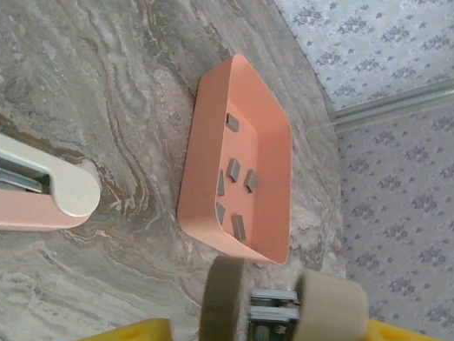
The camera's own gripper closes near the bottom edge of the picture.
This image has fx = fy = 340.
Input: How far would the fingers have to move in a straight line to touch the tray at [197, 187] in m? No need to be exact.
Output: 0.19
Input: In the direction the gripper is pointing, how far off is the staples at [233, 167] in m? No need to be exact.
Output: 0.27
Input: Which side would I find the staples at [233, 167] on relative to my fingers, left or right?
Output: left
